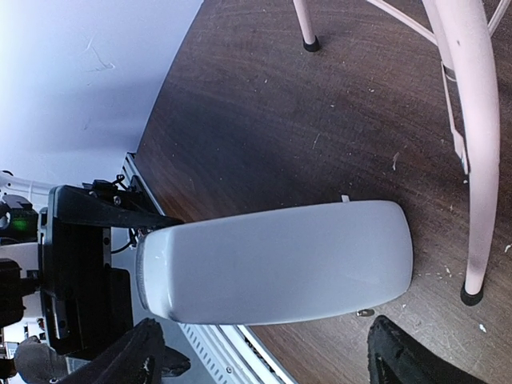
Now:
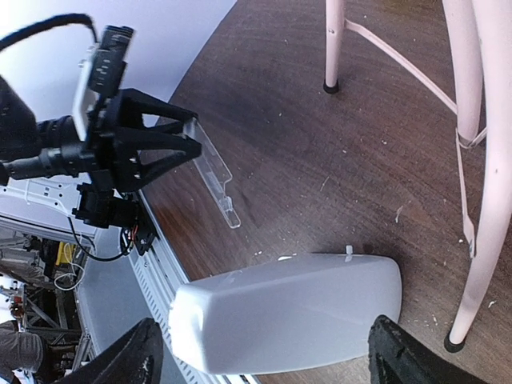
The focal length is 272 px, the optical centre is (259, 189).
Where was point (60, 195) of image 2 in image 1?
hidden
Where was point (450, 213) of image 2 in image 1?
[449, 153]
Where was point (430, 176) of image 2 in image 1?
[424, 117]
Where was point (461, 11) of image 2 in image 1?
out of view
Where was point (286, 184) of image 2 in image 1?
[278, 148]
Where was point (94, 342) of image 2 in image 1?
hidden
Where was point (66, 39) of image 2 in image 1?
[50, 45]
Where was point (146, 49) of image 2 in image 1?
[130, 42]
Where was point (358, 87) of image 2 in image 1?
[338, 41]
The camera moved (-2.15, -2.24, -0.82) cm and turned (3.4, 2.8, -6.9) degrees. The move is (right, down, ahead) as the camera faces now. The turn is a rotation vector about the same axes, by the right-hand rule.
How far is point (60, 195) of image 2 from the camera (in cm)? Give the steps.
In image 1: hidden, so can't triangulate
Depth ≈ 41.0 cm
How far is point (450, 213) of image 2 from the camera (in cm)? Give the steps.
In image 1: (449, 153)
Lens distortion: too large to triangulate
Depth ≈ 21.0 cm
